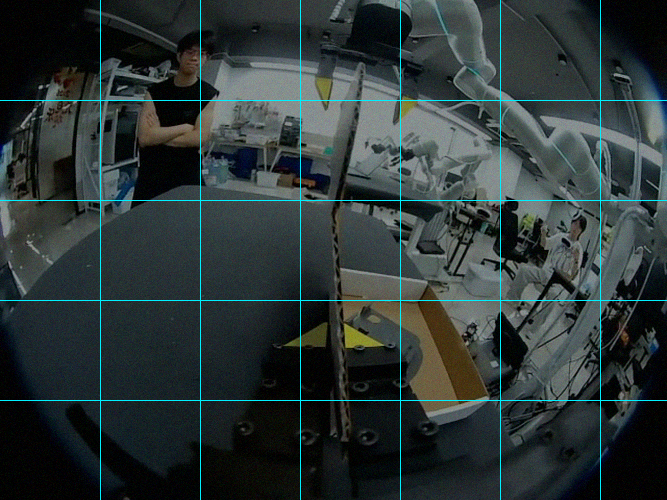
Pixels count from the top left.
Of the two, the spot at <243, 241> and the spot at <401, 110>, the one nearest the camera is the spot at <401, 110>.
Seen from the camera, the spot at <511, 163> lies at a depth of 435 centimetres.
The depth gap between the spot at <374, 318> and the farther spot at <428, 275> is 160 centimetres.
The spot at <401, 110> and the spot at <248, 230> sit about 34 centimetres from each other.
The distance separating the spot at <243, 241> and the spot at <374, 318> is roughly 26 centimetres.
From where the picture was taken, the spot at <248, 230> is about 41 centimetres away.
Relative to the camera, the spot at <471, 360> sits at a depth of 18 centimetres.
